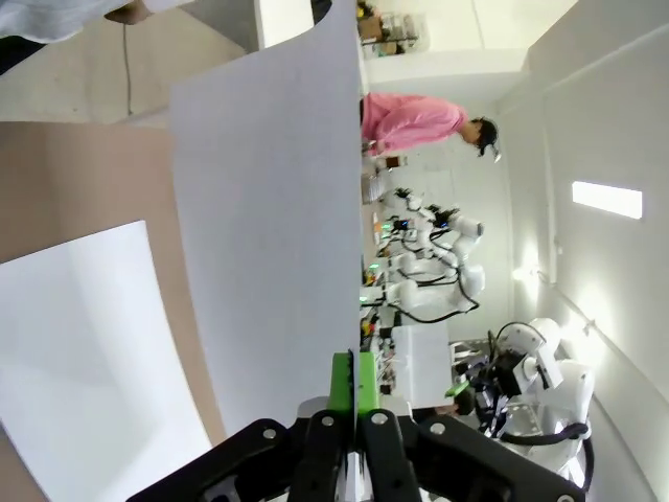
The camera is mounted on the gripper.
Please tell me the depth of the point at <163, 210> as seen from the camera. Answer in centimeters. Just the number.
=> 36.9
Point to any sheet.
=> <84, 345>
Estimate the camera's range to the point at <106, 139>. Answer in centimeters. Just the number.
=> 28.4
